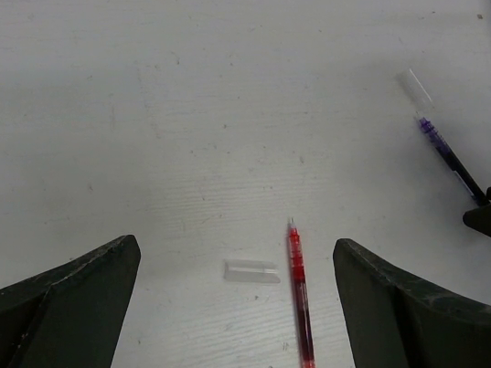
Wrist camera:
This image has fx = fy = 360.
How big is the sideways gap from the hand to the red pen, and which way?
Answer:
48 millimeters right
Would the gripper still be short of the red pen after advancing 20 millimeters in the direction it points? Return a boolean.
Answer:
True
